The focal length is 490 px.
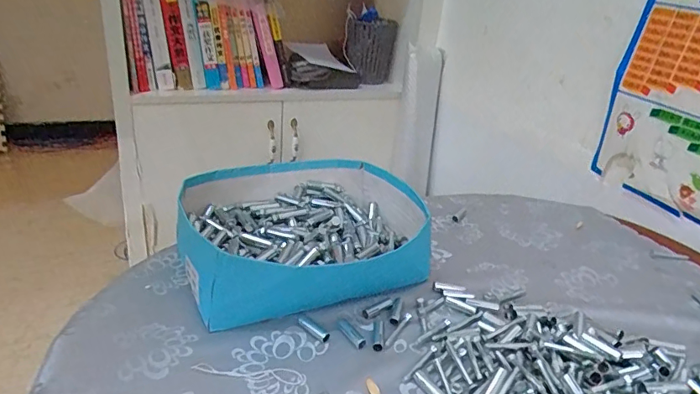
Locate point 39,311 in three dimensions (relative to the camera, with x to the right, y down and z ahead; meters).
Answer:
(-1.009, 0.373, 1.586)

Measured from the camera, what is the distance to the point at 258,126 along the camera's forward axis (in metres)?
1.302

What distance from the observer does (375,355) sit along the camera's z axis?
49.8cm

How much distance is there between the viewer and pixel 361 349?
0.503m

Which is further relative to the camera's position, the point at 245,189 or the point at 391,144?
the point at 391,144

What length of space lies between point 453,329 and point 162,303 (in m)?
0.324

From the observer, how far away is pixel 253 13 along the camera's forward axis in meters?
1.185

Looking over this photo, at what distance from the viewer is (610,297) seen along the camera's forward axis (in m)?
0.630

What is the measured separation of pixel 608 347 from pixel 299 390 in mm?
312

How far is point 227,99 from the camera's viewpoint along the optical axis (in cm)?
119.3

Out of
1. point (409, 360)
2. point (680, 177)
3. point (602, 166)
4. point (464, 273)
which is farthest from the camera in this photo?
point (602, 166)

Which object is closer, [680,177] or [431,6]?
[680,177]

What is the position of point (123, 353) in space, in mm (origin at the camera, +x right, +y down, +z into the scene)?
(-220, 152, 474)

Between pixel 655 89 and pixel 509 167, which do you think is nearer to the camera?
pixel 655 89

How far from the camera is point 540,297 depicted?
0.610 meters

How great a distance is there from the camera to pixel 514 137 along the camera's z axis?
1188mm

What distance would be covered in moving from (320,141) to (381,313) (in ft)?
2.853

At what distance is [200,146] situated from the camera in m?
1.296

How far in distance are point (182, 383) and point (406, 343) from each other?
225 mm

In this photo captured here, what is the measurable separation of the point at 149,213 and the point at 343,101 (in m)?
0.599

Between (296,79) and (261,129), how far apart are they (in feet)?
0.540

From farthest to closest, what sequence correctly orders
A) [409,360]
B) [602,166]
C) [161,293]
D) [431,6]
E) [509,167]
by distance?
[431,6]
[509,167]
[602,166]
[161,293]
[409,360]

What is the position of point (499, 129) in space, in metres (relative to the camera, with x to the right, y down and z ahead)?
(0.382, -0.172, 1.244)
